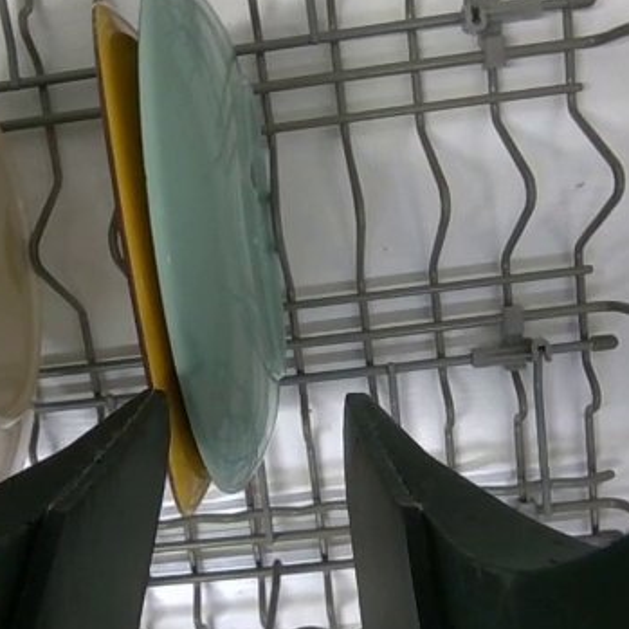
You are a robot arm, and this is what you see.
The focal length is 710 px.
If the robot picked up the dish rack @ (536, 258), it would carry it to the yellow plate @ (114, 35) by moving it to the left in the frame.
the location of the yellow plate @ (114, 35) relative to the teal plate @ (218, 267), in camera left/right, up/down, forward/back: 2.3 centimeters to the left, 5.2 centimeters up and 0.1 centimeters back
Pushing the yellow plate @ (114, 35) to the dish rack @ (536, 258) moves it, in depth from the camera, farther
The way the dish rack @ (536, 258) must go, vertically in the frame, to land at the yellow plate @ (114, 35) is up.
